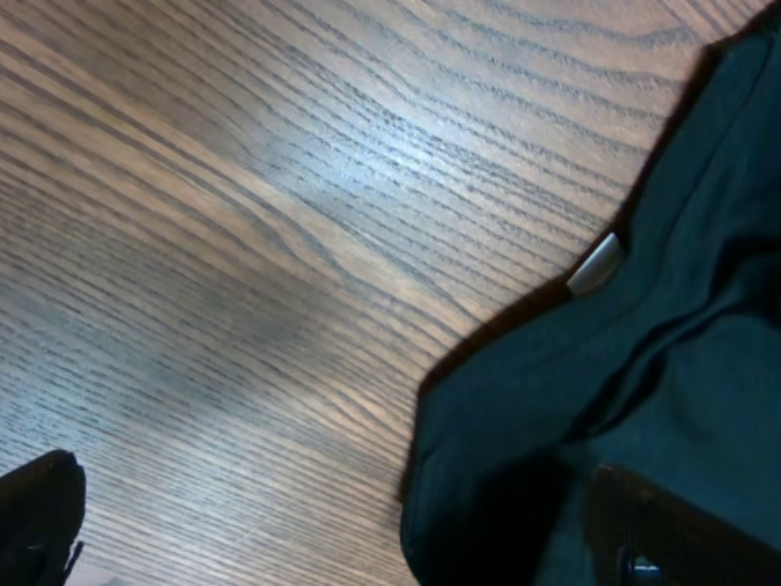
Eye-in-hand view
From the fingertips, the distance to the garment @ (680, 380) comes to 196mm.
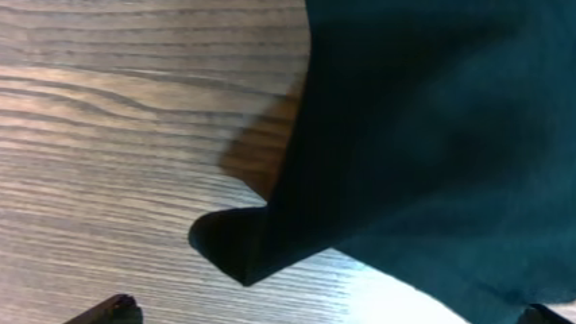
From the fingertips, the distance to the dark fabric @ (525, 149) comes to 98mm.
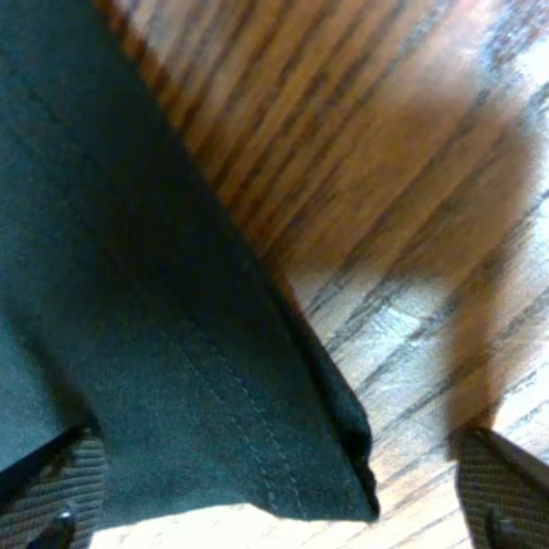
From the fingertips, the distance to the dark fabric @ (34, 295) comes to 52mm.
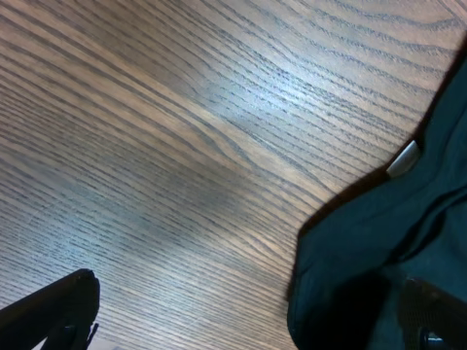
From the fingertips, the distance to the garment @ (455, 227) comes to 196mm.
